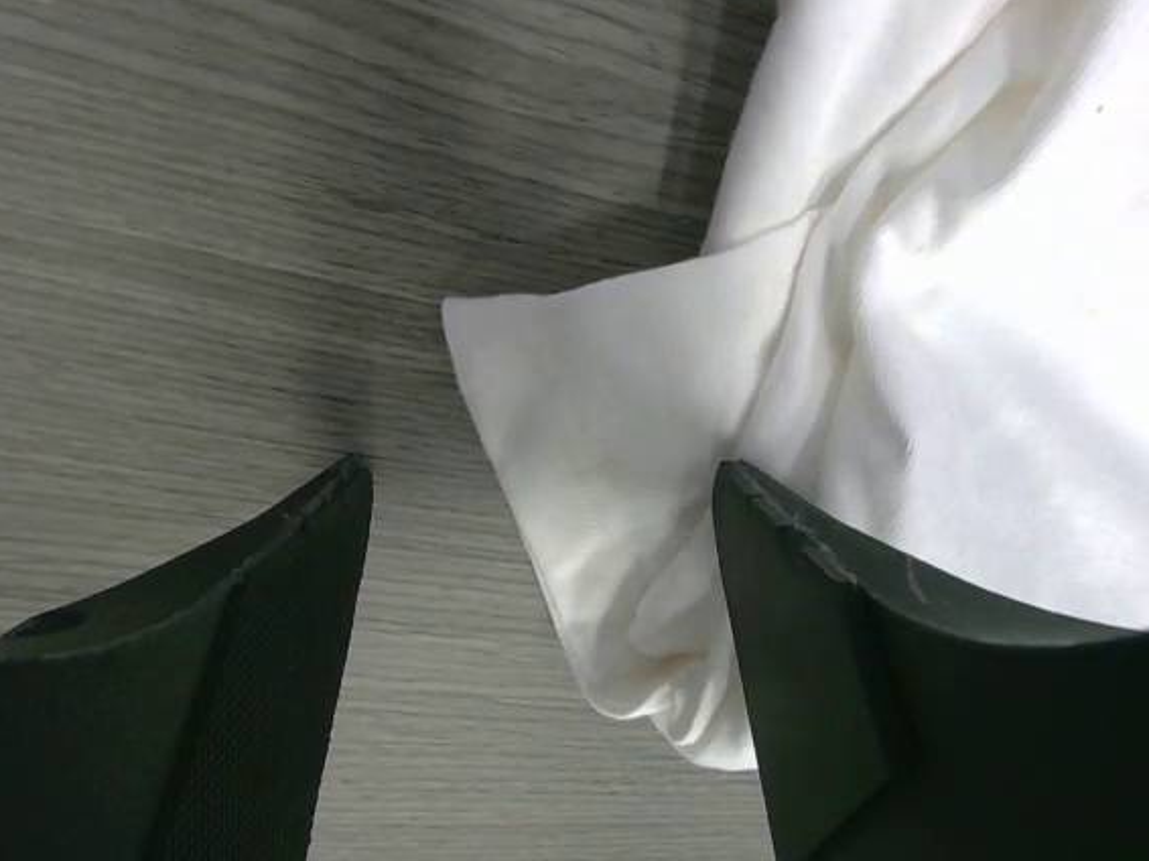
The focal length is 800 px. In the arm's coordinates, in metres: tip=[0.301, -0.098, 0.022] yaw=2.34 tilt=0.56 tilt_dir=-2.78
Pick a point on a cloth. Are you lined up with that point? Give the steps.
Cloth: at (940, 317)
Where the gripper would land: (547, 473)
Offset right in the picture ≈ 0.072 m
Offset up in the picture ≈ 0.029 m
Picture right, in the arm's axes = (cos(yaw), sin(yaw)) = (cos(2.34), sin(2.34)) = (-0.696, 0.718)
Picture up, in the arm's axes = (-sin(yaw), cos(yaw)) = (-0.718, -0.696)
Move = offset right · picture right + offset up · picture up = 0.072 · (-0.696, 0.718) + 0.029 · (-0.718, -0.696) = (-0.071, 0.032) m
New position = tip + move = (0.301, -0.098) + (-0.071, 0.032) = (0.230, -0.066) m
Length of the move = √((-0.071)² + 0.032²) = 0.078 m
Lined up (within 0.02 m)? 0.078 ≥ 0.02, so no
